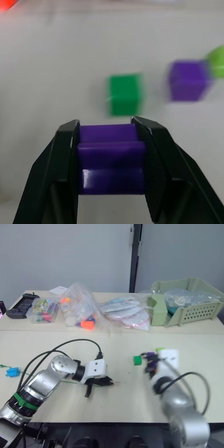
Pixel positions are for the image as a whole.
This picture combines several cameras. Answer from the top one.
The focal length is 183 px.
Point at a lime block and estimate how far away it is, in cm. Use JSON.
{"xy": [223, 60], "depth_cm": 17.9}
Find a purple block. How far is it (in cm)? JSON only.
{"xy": [111, 161], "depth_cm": 7.2}
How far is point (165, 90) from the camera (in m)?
0.186
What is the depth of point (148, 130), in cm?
7.2
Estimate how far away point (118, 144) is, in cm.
7.2
